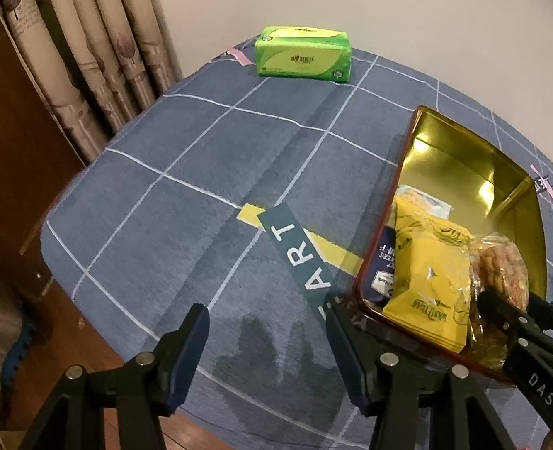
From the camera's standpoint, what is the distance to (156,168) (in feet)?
0.808

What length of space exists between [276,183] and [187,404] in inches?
7.68

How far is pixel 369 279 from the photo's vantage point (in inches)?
6.16

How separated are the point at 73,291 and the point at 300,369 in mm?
213

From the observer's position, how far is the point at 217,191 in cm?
22.5

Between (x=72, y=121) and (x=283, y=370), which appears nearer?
(x=283, y=370)

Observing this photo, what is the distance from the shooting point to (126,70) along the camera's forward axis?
21.32 inches

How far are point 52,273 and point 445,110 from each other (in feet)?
1.846

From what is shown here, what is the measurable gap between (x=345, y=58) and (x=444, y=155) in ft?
0.594

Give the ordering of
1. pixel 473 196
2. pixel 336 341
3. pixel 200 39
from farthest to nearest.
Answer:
pixel 200 39
pixel 473 196
pixel 336 341

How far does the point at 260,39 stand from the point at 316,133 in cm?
17.9

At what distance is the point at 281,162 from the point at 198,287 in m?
0.138

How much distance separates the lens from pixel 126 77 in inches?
22.10

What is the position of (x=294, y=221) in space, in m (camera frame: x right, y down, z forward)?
(0.014, -0.003, 0.206)

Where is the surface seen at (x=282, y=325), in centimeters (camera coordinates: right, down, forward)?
(0.4, 6.9, 16.6)

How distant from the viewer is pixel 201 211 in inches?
8.47

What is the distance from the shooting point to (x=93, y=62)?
16.88 inches

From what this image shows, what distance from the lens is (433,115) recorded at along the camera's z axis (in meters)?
0.223

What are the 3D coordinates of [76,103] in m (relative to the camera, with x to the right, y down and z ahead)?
(-0.514, -0.330, 0.451)

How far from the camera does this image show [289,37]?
0.286m

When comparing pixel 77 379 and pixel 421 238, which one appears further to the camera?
pixel 421 238

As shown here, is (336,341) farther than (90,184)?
No

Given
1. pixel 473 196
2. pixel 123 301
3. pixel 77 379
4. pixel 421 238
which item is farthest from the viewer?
pixel 473 196
